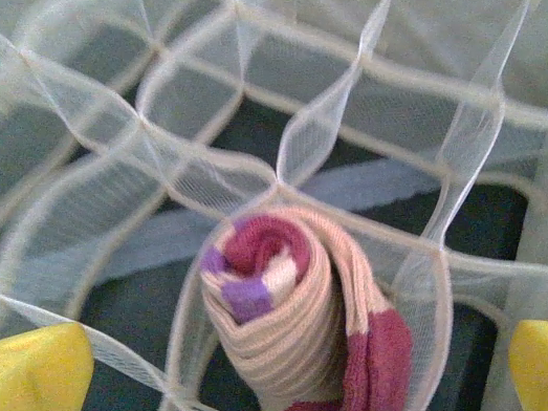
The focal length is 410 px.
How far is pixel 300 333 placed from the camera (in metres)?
0.131

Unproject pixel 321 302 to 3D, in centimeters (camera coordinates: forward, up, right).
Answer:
(13.5, -3.2, 1.6)

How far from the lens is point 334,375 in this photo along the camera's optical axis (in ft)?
0.468

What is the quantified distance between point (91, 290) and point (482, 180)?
0.736 ft

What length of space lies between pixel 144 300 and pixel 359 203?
0.124m

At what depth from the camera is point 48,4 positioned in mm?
186

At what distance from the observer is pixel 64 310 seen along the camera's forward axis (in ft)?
0.665

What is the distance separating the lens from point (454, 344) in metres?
0.200

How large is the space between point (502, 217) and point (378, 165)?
0.251ft

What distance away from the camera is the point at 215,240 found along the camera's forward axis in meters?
0.143

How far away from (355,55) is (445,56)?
0.291 feet

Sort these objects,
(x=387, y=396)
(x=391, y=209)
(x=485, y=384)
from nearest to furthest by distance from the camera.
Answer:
(x=387, y=396) → (x=485, y=384) → (x=391, y=209)

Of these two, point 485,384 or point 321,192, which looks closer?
point 485,384

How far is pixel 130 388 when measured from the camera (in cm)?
19.1

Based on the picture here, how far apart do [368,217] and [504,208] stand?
0.082m

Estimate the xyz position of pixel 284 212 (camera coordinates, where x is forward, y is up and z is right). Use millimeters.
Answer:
(145, -2, 4)

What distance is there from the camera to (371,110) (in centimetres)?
24.4

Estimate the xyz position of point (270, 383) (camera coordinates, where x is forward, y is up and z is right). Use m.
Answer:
(0.135, -0.057, -0.001)

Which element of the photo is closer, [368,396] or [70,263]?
[368,396]

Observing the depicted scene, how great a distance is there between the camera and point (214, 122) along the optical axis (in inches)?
9.72

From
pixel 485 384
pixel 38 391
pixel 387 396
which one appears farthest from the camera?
pixel 485 384

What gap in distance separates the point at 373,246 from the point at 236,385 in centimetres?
9.2

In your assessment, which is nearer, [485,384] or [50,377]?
[50,377]
